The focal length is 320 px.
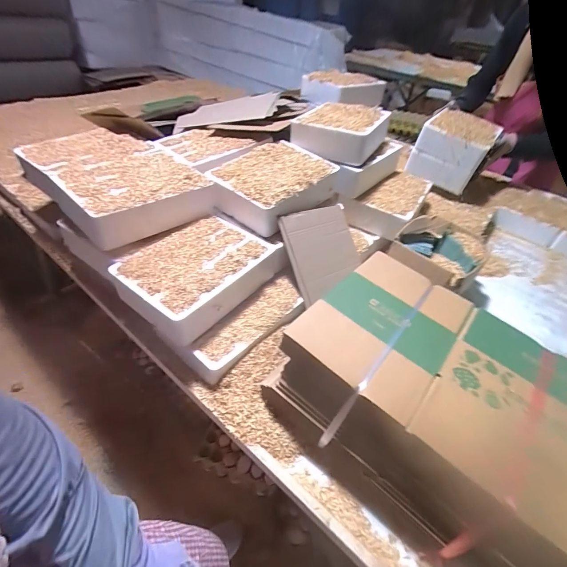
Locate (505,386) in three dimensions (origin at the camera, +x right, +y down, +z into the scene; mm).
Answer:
(288, 133, 419)

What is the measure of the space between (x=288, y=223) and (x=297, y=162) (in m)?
0.169

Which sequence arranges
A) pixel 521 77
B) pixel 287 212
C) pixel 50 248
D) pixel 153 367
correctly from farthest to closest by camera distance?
pixel 153 367
pixel 521 77
pixel 50 248
pixel 287 212

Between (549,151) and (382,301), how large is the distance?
108.7 centimetres

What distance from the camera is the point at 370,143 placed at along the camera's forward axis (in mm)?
772

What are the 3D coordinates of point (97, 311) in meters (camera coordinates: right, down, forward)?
(-0.870, 0.130, 1.512)

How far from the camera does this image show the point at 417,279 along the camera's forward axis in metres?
0.561

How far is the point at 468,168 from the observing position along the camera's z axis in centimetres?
93.0

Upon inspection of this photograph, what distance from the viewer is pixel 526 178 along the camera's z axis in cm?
120.0

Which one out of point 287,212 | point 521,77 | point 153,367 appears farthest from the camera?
point 153,367

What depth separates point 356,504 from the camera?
452mm

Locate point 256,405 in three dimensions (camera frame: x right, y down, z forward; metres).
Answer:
(-0.043, 0.196, 0.517)

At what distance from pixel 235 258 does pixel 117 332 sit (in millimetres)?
1143

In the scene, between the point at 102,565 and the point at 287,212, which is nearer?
the point at 102,565

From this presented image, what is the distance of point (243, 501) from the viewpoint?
106.0 centimetres

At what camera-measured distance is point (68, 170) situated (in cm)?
62.7

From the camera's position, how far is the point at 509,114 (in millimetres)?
1084

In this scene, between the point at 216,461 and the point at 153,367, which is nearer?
the point at 216,461

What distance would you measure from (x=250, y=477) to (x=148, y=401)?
504 mm

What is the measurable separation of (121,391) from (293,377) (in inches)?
44.40

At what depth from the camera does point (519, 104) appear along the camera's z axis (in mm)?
1057

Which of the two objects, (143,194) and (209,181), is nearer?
(143,194)

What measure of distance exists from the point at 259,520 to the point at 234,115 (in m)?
1.334
